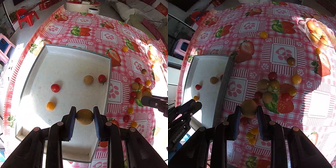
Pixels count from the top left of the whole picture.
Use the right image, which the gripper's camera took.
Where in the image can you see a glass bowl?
[332, 37]

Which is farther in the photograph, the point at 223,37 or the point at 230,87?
the point at 223,37

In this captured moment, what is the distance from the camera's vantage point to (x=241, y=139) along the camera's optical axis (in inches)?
7.59

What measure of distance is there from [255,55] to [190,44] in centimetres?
32.9

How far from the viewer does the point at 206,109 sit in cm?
23.5

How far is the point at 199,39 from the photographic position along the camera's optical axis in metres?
0.300

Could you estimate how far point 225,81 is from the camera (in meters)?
0.213

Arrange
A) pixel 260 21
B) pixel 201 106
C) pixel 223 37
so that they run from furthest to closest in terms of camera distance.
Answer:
pixel 223 37 → pixel 260 21 → pixel 201 106

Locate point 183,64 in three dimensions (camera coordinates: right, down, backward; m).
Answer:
(-0.312, -0.097, -0.257)

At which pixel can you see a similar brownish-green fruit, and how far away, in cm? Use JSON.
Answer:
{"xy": [248, 108], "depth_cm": 10.9}

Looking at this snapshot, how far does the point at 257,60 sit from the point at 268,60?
0.094ft

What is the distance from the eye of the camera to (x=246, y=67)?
22.2 centimetres

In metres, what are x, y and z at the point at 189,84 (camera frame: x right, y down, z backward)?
(-0.274, -0.001, -0.272)

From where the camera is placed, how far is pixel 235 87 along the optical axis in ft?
0.724

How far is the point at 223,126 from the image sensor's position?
0.217 feet

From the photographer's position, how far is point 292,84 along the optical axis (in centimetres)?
18.1

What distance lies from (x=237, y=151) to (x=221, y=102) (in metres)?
0.177

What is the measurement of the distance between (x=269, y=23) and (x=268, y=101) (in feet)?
0.878

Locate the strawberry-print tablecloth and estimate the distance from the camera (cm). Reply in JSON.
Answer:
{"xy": [282, 51], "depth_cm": 19.9}

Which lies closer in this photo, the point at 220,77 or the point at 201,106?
the point at 201,106
